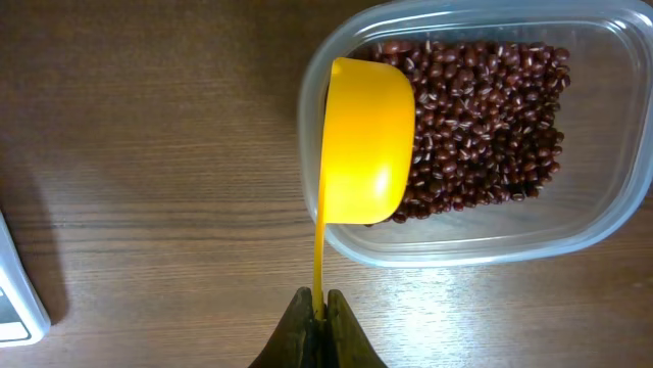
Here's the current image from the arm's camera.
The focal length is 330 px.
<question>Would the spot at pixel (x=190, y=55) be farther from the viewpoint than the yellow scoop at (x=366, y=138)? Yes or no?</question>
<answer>Yes.</answer>
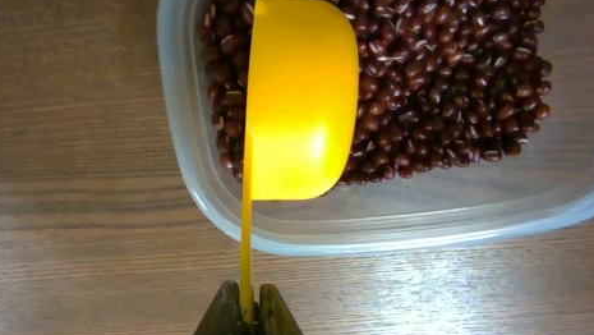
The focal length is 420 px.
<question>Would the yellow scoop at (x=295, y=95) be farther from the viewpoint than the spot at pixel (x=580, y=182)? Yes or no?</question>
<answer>No.</answer>
